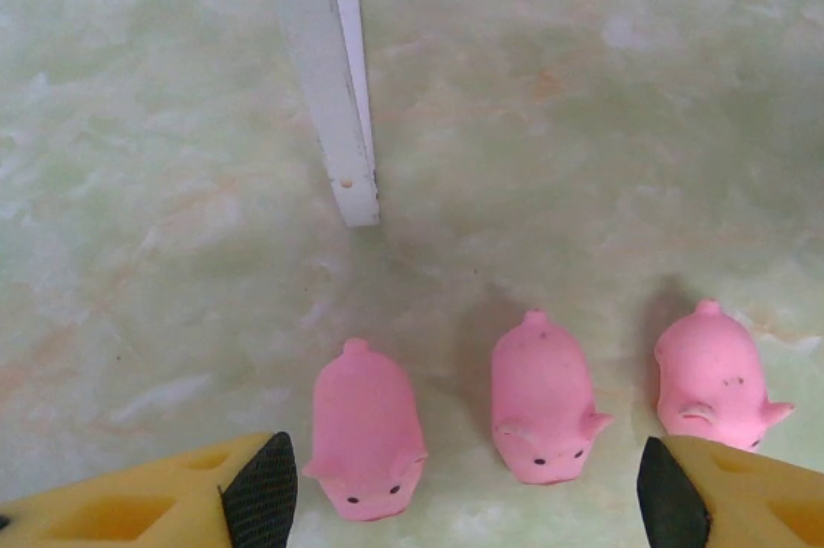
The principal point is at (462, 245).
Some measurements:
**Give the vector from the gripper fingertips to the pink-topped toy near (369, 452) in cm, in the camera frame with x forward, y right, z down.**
(5.7, -2.6, 2.5)

